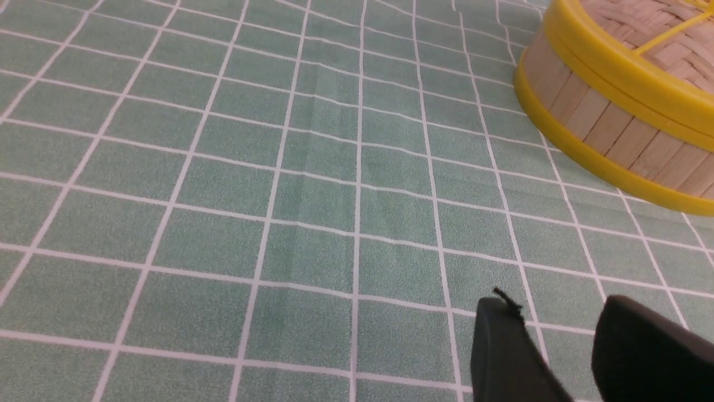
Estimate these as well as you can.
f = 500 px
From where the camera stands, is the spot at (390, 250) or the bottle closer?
Bottle not visible.
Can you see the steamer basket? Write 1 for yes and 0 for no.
1
